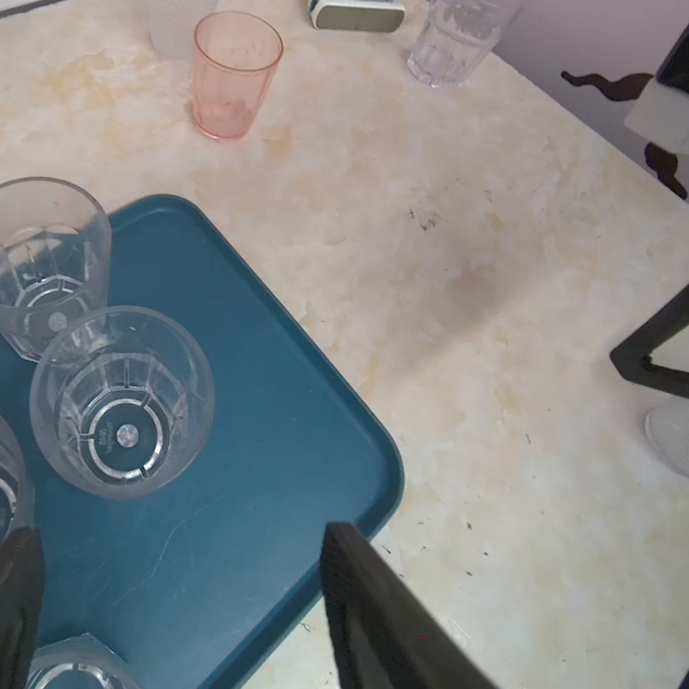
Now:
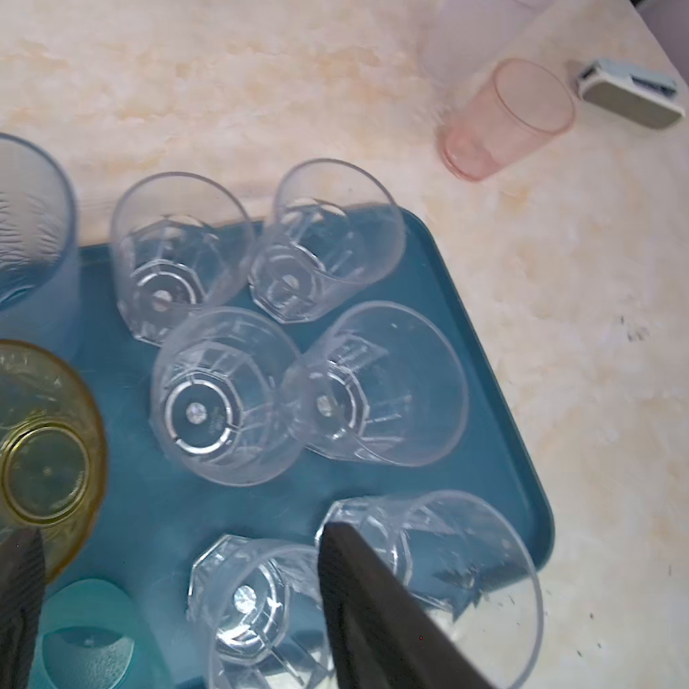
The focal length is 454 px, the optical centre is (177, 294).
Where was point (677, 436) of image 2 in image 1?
[494, 302]
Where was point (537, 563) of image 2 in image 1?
[396, 498]
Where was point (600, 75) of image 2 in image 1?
[321, 2]
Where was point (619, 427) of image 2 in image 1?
[439, 318]
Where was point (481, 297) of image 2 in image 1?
[271, 249]
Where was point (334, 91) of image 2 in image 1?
[71, 106]
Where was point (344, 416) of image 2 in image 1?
[152, 438]
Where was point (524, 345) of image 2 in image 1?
[326, 278]
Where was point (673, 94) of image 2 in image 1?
out of view
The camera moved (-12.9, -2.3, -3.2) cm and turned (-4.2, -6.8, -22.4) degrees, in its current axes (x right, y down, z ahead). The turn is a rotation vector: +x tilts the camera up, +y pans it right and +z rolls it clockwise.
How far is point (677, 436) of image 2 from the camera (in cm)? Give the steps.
In image 1: (494, 302)
Lens distortion: small, but non-square pixels can throw off triangulation
Depth ≈ 37.2 cm
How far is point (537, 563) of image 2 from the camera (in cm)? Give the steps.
In image 1: (396, 498)
Lens distortion: small, but non-square pixels can throw off triangulation
Depth ≈ 30.8 cm
